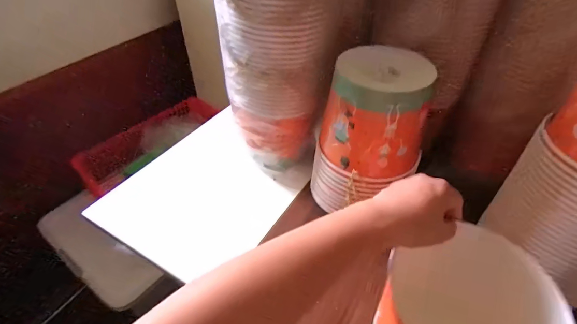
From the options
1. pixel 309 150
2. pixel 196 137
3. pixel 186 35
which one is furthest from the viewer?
pixel 186 35

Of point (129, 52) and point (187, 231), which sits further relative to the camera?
point (129, 52)

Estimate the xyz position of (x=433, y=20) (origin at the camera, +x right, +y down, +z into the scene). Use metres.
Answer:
(0.212, -0.206, 0.470)

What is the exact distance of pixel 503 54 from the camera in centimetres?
45.5

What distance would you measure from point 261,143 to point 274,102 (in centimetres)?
9.1

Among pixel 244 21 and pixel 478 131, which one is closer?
pixel 244 21

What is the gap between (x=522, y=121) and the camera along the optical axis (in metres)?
0.471

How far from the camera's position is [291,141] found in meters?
0.575

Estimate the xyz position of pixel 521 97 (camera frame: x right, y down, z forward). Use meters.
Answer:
(0.332, -0.092, 0.460)

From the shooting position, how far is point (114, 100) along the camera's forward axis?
900 mm

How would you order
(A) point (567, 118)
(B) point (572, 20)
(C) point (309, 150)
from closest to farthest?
(A) point (567, 118) < (B) point (572, 20) < (C) point (309, 150)

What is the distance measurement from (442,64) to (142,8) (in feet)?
3.284

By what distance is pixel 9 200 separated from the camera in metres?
0.489

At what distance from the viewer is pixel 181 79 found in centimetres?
117.4

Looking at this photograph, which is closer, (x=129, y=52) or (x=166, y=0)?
(x=129, y=52)

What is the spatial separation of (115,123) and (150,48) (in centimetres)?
27.4

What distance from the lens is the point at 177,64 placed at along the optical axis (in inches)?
45.15

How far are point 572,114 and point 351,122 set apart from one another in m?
0.234

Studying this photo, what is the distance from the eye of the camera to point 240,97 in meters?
0.522

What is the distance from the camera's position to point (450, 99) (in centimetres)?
50.7

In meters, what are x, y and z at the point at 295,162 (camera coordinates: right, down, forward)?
(0.013, 0.000, 0.595)

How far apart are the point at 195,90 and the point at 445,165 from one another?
0.987m

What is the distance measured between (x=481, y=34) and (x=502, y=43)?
0.099 ft
